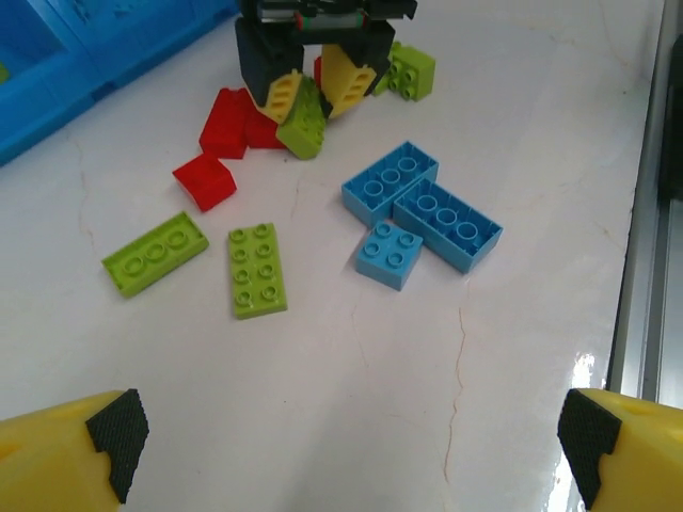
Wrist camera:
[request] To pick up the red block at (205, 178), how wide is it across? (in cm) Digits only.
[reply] 3.3
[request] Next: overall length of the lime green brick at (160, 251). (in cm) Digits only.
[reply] 6.3
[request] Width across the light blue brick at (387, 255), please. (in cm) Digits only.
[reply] 3.3
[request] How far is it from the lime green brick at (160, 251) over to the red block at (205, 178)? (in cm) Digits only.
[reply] 5.9
